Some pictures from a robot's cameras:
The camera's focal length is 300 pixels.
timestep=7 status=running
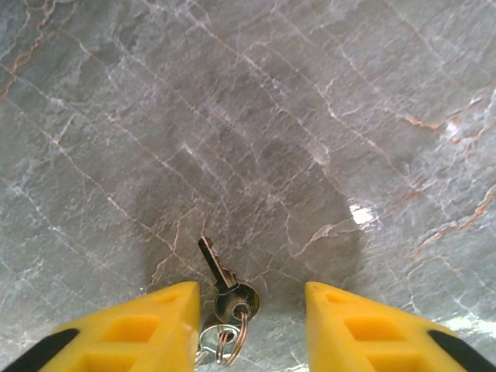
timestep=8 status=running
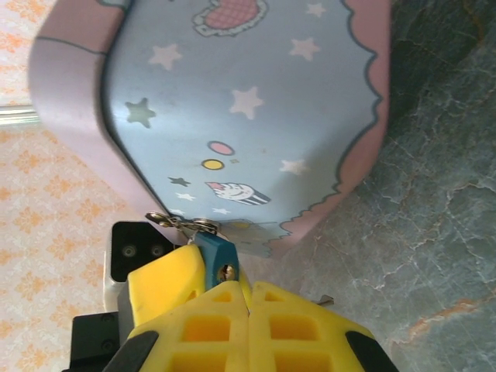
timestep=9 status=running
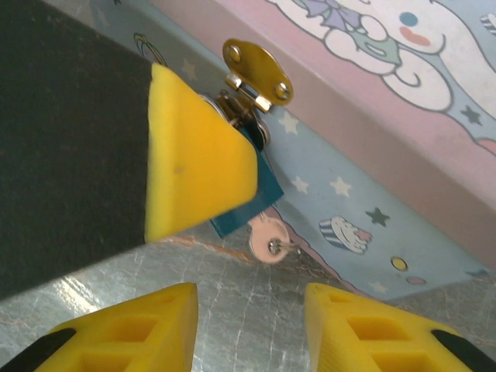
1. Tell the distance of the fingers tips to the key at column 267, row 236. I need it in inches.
0.8 inches.
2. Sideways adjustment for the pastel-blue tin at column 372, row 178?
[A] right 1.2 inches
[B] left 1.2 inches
A
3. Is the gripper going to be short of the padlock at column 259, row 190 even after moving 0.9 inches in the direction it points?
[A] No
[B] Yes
A
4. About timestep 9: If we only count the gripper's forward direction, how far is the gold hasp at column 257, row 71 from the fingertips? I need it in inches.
0.6 inches.
